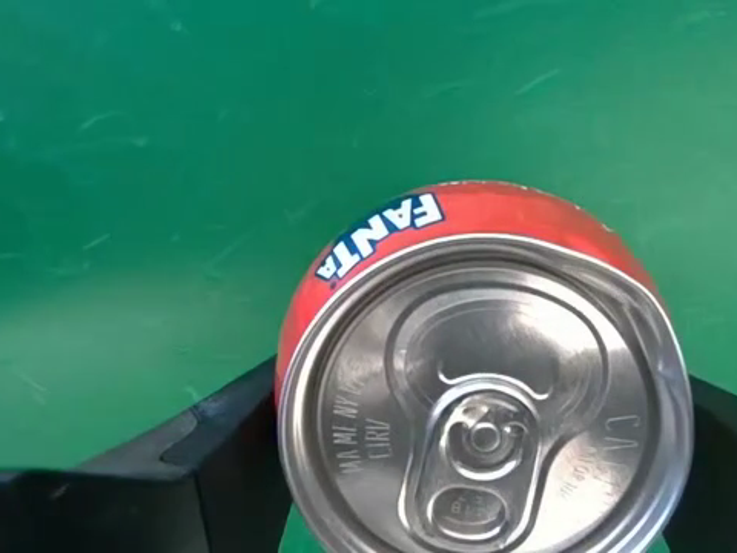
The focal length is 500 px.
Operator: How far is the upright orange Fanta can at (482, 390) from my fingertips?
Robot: 0.043 m
